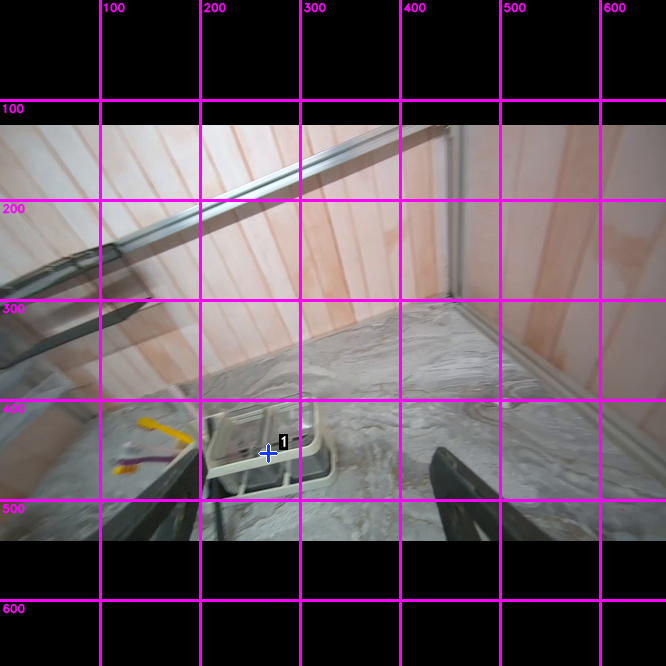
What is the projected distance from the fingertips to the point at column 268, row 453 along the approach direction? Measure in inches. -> I'd say 6.3 in.
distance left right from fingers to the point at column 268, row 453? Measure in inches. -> Roughly 2.9 in to the left for the point at column 268, row 453.
